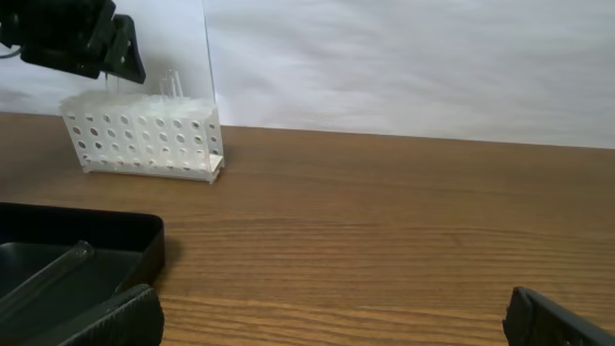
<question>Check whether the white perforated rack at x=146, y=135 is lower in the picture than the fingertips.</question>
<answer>No.</answer>
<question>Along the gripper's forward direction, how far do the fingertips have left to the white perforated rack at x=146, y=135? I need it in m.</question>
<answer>The white perforated rack at x=146, y=135: 0.345 m.</answer>
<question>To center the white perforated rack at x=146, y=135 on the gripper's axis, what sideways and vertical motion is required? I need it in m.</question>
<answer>The gripper should go 0.236 m to the left and 0.064 m down.</answer>
